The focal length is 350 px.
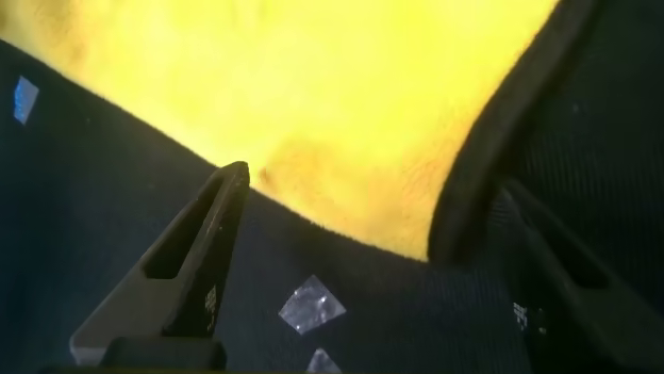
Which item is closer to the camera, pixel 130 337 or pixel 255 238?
pixel 130 337

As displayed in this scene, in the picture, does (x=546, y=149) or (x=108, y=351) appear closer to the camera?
(x=108, y=351)

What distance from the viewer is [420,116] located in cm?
11.3

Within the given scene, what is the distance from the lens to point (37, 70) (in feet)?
0.561

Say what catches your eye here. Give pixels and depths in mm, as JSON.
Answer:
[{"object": "yellow towel", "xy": [345, 92], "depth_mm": 120}]

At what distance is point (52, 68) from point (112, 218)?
0.257ft

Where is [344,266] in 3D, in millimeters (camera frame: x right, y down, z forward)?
(5, 31, 132)

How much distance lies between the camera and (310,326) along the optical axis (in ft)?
0.463

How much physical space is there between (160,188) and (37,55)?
92 millimetres

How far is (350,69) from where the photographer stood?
0.387ft

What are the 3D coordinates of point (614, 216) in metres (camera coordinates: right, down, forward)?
(0.083, 0.009, 0.101)

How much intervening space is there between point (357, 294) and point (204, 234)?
66 millimetres

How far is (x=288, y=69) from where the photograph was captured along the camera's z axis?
0.409 feet

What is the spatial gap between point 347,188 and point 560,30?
0.079 meters

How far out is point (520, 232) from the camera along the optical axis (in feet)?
0.318

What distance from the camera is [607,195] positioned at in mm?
101

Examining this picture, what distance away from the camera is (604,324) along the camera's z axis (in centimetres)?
7.1

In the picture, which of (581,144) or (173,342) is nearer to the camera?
(173,342)
